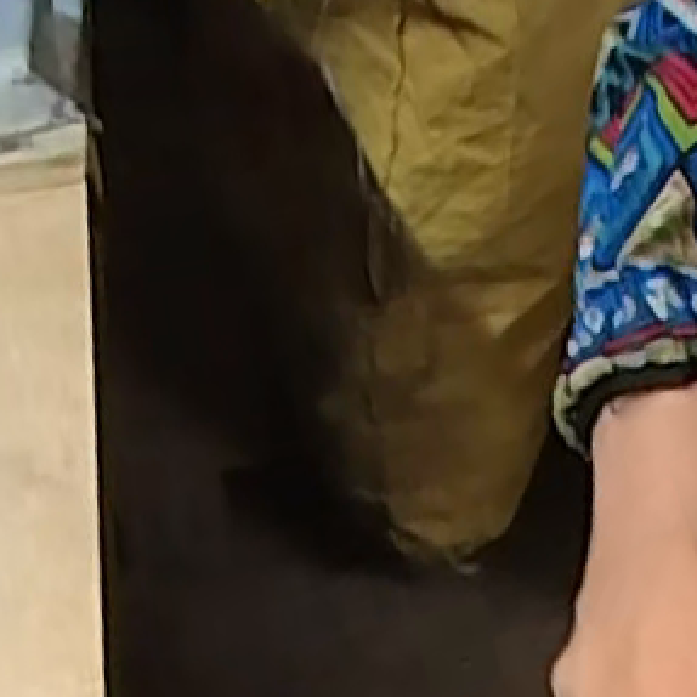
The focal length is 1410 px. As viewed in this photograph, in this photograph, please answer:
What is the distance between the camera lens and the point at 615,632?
12.38 inches

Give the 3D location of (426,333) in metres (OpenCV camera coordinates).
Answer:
(0.055, -0.011, 0.997)

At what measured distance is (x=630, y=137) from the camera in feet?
1.22

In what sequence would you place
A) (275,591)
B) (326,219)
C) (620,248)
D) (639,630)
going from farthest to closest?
(275,591)
(326,219)
(620,248)
(639,630)

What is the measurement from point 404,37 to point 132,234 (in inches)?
12.72

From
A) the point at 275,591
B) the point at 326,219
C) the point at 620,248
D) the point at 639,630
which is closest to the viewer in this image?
the point at 639,630

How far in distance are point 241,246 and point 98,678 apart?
0.79m

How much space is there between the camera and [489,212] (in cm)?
91.3

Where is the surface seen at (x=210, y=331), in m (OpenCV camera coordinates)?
(-0.113, -0.015, 1.177)

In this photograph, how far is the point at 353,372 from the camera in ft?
3.32

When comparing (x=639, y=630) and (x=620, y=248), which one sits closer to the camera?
(x=639, y=630)

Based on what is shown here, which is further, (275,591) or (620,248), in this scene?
(275,591)

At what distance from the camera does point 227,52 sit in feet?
3.23

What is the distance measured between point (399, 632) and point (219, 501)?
22.2 cm

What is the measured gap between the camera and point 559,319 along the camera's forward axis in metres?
1.05

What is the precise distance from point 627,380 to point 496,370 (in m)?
0.70

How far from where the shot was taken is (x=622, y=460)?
1.137 ft

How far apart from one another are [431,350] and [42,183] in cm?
55.9

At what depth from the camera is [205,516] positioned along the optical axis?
1283 millimetres

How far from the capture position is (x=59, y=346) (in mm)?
422

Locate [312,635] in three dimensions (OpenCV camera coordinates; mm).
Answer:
(-27, 225, 1149)

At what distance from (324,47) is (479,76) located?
0.338 feet
